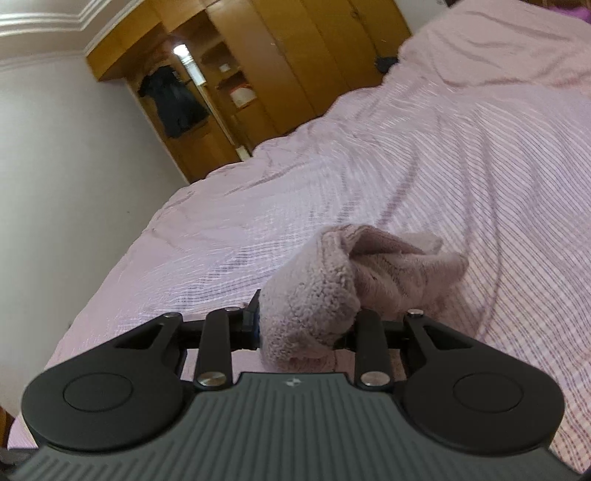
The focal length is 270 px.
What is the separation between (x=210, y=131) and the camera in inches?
112.56

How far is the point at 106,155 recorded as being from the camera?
2.179m

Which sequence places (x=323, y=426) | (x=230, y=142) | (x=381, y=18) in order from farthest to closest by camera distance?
(x=230, y=142)
(x=381, y=18)
(x=323, y=426)

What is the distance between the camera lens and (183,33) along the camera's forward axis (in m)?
2.177

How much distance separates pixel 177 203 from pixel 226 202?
540 mm

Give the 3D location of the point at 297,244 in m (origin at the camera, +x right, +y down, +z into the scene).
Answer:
(0.004, 0.014, 0.472)

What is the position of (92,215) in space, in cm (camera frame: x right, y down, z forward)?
(-171.1, -17.2, 185.3)

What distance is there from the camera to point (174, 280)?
59.1 cm

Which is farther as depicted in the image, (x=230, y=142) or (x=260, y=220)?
(x=230, y=142)

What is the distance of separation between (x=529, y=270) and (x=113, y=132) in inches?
129.56

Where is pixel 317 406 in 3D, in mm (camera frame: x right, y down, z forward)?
(5, 35, 49)

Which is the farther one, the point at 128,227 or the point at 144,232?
the point at 128,227

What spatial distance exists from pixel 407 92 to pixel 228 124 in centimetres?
245.2

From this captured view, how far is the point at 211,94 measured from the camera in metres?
2.720

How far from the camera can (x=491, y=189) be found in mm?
309

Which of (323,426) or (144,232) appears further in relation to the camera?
(144,232)

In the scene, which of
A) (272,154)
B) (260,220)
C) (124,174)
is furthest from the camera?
(124,174)

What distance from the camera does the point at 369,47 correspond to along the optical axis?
204.6 cm

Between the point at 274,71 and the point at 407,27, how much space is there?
1382 mm

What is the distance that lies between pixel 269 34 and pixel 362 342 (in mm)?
2740

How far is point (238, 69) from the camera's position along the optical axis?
241.5cm

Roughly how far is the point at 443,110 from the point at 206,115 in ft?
9.158

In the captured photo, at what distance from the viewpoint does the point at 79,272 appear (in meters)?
1.579
